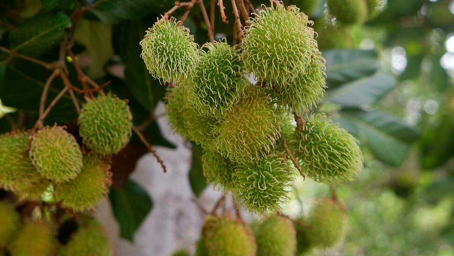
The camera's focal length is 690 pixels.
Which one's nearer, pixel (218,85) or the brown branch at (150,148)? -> pixel (218,85)
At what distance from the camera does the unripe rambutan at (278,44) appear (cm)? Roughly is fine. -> 37 cm
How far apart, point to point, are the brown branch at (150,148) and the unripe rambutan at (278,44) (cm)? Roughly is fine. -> 14 cm
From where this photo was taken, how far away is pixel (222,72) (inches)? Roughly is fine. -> 15 in
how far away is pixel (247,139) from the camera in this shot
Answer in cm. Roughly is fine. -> 38 cm
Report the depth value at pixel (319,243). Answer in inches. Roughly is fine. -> 21 in
